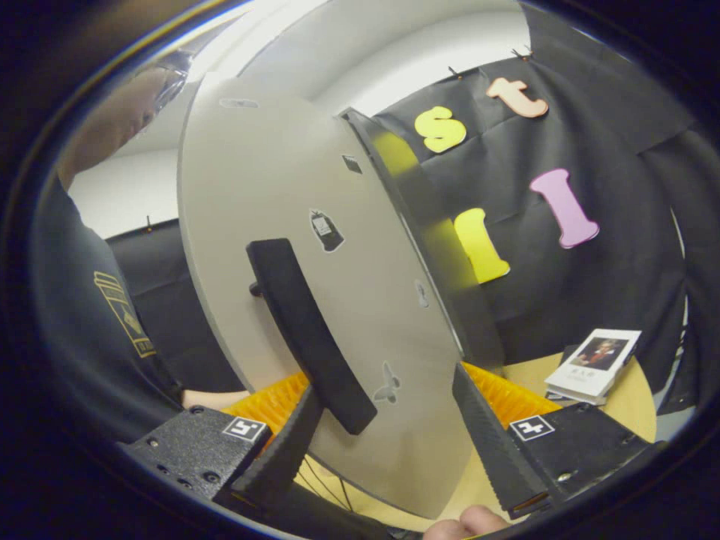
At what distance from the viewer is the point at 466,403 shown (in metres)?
0.103

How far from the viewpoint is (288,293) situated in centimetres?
12.7

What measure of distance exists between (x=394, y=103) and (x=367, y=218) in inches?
39.94

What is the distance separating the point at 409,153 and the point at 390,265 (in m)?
0.508

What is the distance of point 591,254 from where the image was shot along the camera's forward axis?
1.533 feet

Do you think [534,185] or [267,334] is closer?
[267,334]

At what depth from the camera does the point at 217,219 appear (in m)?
0.142

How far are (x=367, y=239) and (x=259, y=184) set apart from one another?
145 mm

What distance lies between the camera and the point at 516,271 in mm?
639

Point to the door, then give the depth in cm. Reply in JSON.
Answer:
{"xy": [297, 225], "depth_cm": 20.2}

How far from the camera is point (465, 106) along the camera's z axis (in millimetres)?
706

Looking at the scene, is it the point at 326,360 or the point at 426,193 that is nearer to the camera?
the point at 326,360

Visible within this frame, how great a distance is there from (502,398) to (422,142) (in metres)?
1.026

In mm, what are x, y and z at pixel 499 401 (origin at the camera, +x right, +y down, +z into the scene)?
(64, 71, 84)

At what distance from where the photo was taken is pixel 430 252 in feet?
1.232

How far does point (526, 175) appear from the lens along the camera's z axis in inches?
23.84

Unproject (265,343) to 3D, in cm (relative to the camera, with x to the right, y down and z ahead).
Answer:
(-6.0, 5.0, 13.6)
